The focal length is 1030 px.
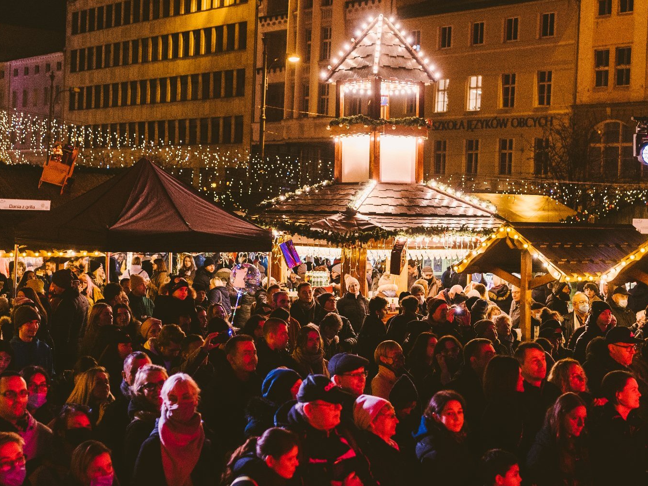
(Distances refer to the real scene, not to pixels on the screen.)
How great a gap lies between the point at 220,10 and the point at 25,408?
169ft

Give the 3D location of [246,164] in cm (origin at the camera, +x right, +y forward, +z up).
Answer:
(-394, 5228, 398)

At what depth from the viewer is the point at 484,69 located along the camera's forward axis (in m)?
39.6

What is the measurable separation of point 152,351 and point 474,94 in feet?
109

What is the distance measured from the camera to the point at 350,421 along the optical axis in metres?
5.73

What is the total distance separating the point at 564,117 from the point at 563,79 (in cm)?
141

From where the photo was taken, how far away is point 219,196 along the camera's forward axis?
45201 mm

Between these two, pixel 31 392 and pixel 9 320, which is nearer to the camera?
pixel 31 392

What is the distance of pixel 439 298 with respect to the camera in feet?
39.5

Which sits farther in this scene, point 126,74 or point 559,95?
point 126,74

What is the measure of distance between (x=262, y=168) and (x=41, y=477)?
107 feet

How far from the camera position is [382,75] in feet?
63.9

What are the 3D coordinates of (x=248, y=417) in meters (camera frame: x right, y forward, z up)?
(-0.45, 6.23, -1.05)

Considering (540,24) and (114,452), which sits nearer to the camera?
(114,452)

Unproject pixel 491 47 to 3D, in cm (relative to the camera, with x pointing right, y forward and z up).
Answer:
(639, 3919, 744)

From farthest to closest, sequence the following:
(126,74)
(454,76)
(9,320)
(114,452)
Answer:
(126,74)
(454,76)
(9,320)
(114,452)

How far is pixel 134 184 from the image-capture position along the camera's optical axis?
427 inches

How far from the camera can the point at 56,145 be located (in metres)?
18.4

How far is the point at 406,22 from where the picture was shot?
137 ft

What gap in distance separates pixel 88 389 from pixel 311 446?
2.02 m

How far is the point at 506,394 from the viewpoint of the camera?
675 cm

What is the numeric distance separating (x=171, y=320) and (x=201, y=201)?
4.52 feet

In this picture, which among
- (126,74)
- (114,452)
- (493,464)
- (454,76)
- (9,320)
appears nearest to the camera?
(493,464)
